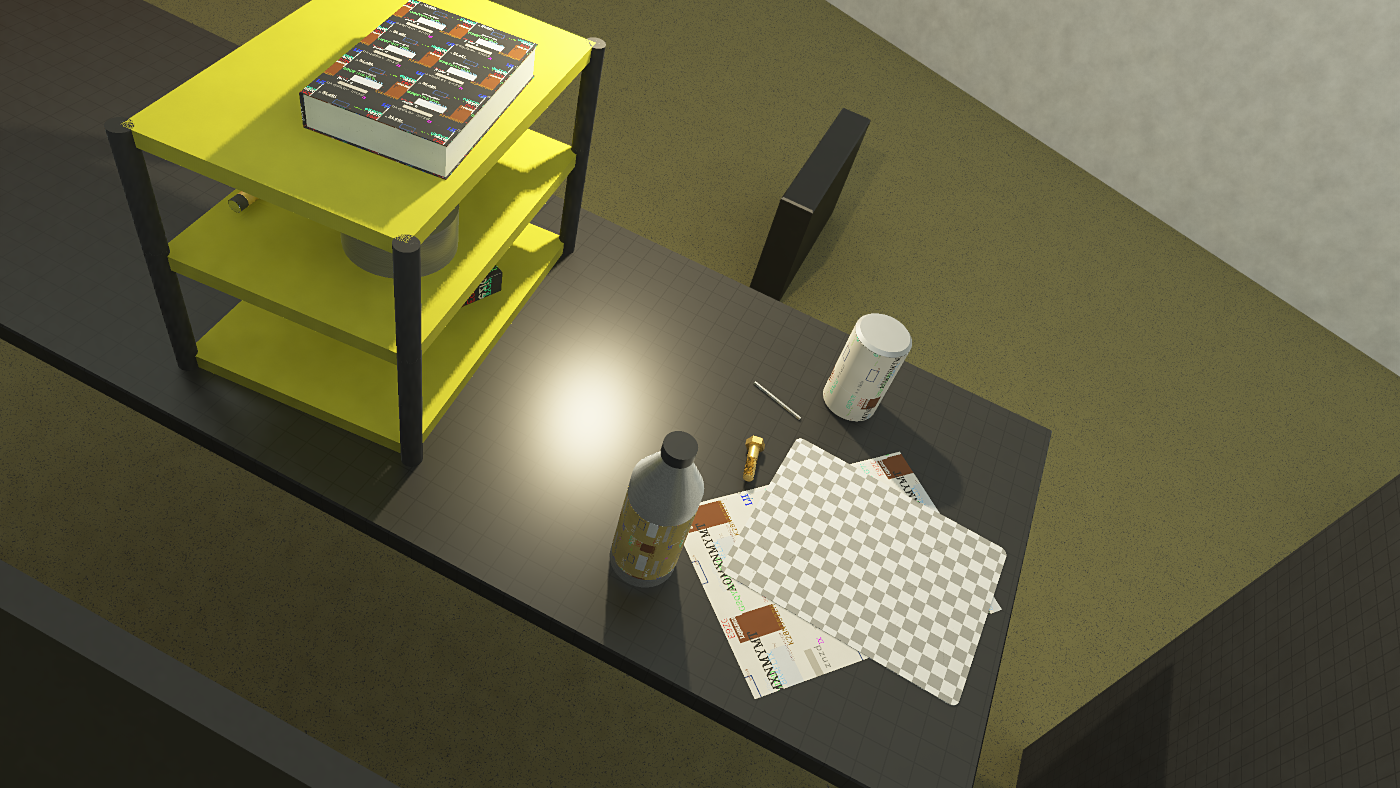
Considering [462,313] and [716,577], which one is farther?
[462,313]

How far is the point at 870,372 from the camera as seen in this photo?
1.023m

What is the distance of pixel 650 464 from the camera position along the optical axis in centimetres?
79.5

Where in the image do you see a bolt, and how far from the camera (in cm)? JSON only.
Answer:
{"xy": [752, 456], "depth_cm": 100.6}

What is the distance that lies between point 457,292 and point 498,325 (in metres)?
0.167

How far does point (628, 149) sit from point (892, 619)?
1.904 m

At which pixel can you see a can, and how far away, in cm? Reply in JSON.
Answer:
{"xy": [867, 367], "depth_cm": 101.9}

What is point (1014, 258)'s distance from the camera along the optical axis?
2628 mm

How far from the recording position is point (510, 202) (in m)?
0.978

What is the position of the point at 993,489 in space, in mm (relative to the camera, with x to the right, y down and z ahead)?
(340, 111, 1072)

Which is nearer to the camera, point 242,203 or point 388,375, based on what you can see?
point 242,203

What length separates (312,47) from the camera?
0.851 m

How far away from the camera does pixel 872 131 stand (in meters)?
2.898

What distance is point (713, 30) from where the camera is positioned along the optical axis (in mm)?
3087

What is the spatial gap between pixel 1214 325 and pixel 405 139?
2532 mm

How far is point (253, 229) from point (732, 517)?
545 millimetres

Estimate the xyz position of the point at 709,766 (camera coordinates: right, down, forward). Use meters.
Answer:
(0.016, 0.612, 1.522)

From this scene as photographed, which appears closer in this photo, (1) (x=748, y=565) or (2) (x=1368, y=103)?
(1) (x=748, y=565)

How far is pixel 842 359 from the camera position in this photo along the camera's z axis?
1049 millimetres
